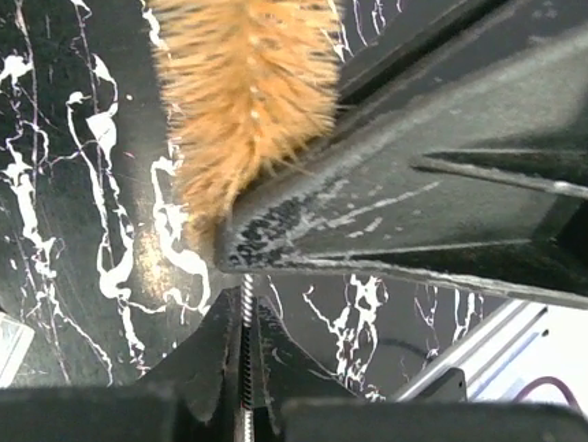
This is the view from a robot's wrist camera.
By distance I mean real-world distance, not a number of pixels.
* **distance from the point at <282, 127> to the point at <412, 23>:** 3.3 cm
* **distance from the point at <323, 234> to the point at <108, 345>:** 21.7 cm
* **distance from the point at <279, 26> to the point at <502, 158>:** 4.1 cm
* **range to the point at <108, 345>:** 26.6 cm
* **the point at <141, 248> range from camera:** 27.8 cm
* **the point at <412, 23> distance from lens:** 9.2 cm
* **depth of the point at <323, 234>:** 8.4 cm
